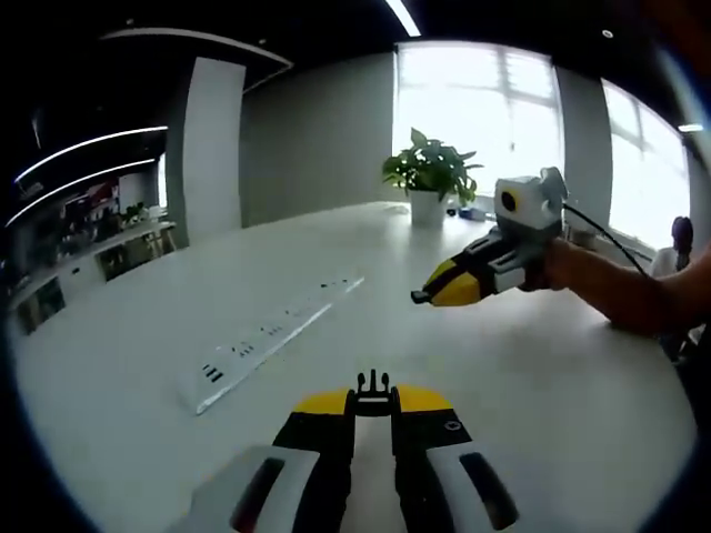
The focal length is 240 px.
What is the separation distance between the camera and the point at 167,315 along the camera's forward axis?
244 mm

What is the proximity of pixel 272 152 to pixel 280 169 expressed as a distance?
0.853ft

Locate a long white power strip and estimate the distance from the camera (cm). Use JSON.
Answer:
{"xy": [274, 332], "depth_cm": 23.8}

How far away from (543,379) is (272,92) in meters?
3.335

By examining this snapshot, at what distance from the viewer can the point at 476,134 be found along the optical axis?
5.707ft

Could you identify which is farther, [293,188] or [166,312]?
[293,188]

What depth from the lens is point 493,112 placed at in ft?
5.132

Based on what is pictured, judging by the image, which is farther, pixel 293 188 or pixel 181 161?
pixel 293 188

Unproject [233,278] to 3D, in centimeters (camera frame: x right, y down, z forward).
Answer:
(-23.2, -0.1, 36.7)

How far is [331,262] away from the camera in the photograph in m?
0.440

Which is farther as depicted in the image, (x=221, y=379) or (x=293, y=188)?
(x=293, y=188)

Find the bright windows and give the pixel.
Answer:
[478, 111]

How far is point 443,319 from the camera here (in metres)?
0.268

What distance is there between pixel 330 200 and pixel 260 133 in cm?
137.3

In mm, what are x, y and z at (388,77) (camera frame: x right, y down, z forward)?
(216, -2006, 1692)

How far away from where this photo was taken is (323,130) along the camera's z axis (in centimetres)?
209.6

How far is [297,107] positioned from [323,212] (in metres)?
2.001

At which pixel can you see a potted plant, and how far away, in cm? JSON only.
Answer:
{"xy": [431, 178], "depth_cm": 71.0}

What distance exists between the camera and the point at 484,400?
0.156 meters

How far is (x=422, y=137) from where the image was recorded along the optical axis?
0.771m
